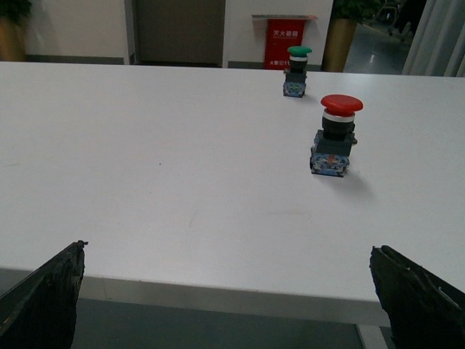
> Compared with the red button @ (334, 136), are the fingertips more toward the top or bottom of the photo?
The fingertips are closer to the bottom edge than the red button @ (334, 136).
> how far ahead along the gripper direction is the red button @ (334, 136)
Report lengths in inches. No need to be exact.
About 9 inches along the axis.
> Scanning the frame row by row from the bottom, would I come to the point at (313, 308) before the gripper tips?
Yes.
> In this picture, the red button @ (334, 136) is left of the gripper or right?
Should be right.
